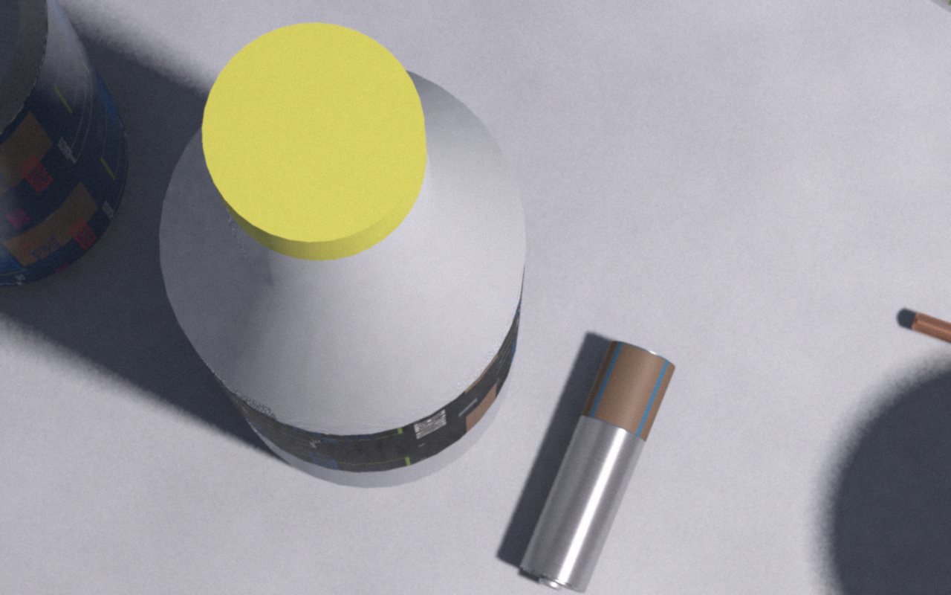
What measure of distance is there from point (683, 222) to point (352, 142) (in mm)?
240

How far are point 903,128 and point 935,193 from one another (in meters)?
0.015

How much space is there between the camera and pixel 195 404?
2.153 ft

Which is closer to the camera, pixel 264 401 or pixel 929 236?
pixel 264 401

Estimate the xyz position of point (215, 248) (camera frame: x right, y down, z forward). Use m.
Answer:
(-0.040, -0.008, 0.490)

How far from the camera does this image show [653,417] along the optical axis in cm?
64.6

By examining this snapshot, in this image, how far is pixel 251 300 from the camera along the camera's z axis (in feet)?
1.604

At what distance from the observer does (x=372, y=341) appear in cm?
49.3

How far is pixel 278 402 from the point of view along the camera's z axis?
1.688 feet

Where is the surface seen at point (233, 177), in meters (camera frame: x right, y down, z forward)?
(-0.032, -0.016, 0.428)

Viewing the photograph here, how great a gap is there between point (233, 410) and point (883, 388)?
0.134 metres

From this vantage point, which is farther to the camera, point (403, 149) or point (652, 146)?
point (652, 146)

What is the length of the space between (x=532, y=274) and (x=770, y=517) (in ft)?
0.229

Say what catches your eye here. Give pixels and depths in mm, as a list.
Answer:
- bottle [347,257]: 448 mm

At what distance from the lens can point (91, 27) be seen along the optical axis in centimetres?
66.7

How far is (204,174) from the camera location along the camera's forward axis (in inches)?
19.66

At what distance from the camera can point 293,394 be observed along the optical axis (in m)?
0.510

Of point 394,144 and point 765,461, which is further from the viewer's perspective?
point 765,461
